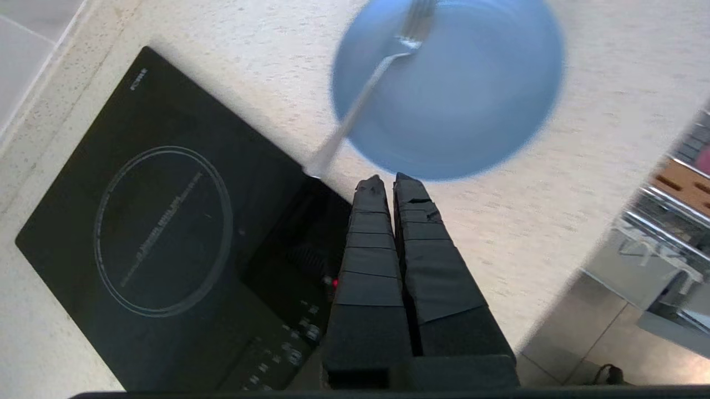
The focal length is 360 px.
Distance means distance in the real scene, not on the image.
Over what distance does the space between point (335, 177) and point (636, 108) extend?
263 millimetres

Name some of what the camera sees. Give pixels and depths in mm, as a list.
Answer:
- plate [466,111]: 320 mm
- black induction hob [161,233]: 410 mm
- pale counter [582,138]: 298 mm
- silver utensil [366,92]: 352 mm

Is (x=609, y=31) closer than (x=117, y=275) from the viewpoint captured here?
Yes

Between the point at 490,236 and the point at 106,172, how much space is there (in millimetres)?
454

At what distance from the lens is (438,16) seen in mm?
334

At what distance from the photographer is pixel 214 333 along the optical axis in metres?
0.368

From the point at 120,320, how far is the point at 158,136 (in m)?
0.222

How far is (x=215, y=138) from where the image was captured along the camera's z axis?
397 mm

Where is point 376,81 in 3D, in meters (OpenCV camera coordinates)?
(0.022, -0.123, 0.352)

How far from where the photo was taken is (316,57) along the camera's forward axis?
14.90 inches

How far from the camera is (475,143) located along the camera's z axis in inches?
12.16

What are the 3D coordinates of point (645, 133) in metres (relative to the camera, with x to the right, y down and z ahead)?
(0.235, -0.059, 0.284)

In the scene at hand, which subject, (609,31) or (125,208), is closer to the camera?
(609,31)

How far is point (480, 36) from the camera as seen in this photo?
322 millimetres

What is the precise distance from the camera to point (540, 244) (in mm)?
299

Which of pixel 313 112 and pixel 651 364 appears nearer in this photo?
pixel 313 112

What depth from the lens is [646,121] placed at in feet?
0.937

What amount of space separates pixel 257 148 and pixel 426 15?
0.699ft
